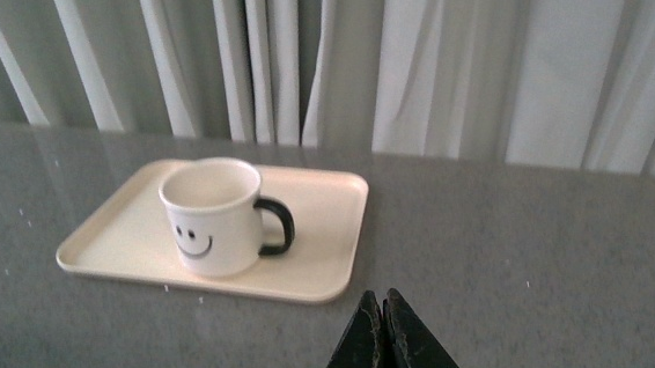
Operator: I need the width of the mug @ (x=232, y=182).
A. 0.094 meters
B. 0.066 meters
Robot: A
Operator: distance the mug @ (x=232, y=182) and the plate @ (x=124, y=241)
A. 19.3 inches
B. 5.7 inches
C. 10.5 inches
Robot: B
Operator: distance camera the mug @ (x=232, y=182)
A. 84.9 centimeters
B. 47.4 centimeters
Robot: B
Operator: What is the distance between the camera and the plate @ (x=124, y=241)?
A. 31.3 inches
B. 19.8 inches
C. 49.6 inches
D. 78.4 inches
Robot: B
